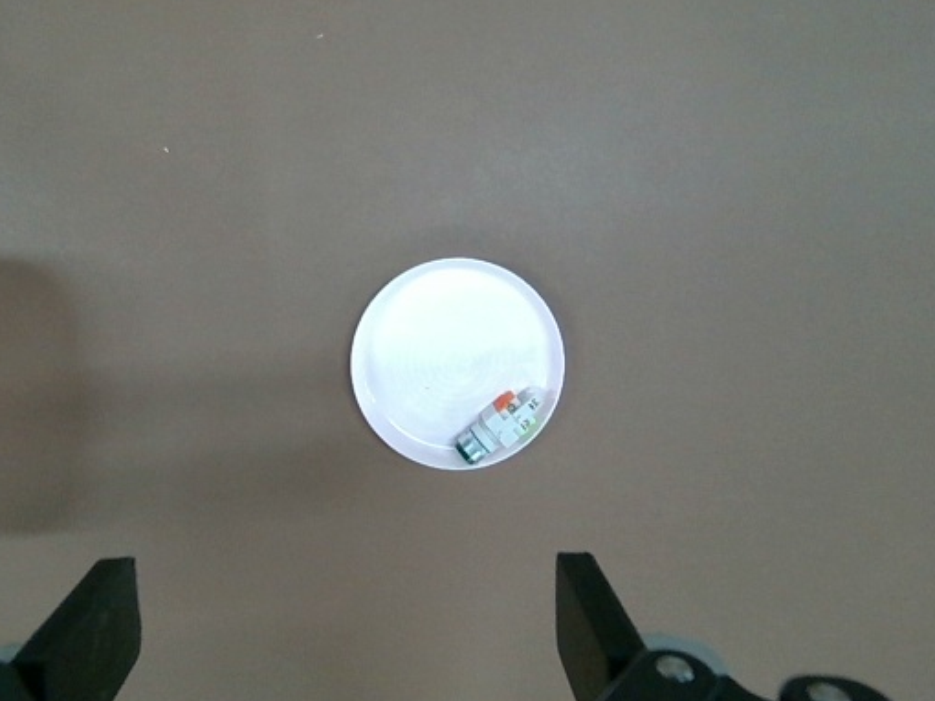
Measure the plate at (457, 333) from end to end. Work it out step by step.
True size ≈ 18.5 cm
Edges: (351, 364), (563, 364)
Apparent size = 563 - 351 = 212 px
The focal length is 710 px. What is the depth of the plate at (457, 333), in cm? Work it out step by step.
Distance from the camera = focal length * true size / apparent size = 710 * 18.5 / 212 = 62.0 cm
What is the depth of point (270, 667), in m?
0.66
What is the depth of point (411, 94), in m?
0.61
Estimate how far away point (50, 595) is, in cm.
65.8
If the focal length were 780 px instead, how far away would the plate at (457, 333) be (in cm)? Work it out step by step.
Distance from the camera = focal length * true size / apparent size = 780 * 18.5 / 212 = 68.1 cm
